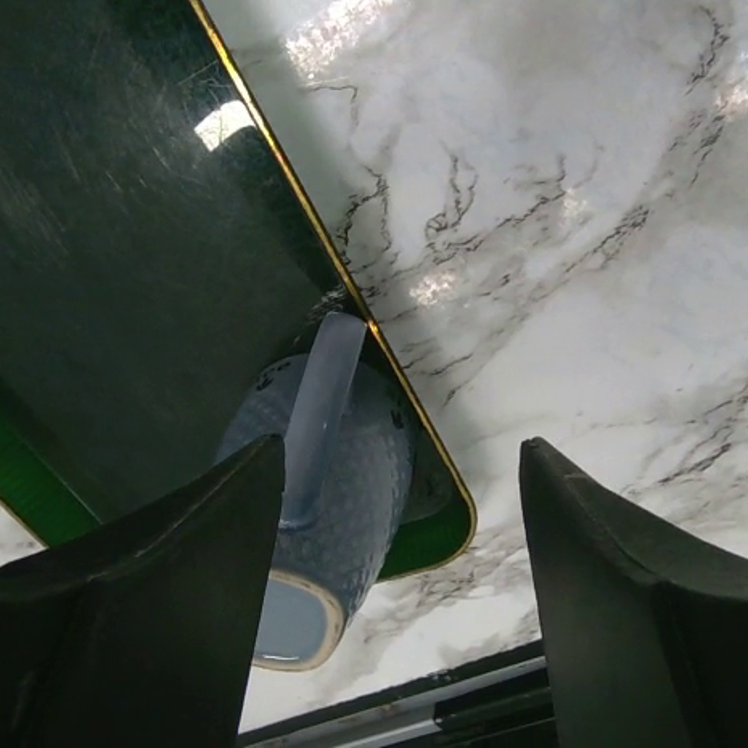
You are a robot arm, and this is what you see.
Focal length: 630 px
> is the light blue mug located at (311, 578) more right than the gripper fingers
No.
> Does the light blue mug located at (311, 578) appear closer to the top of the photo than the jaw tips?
No.
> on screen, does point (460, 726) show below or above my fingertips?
Below.
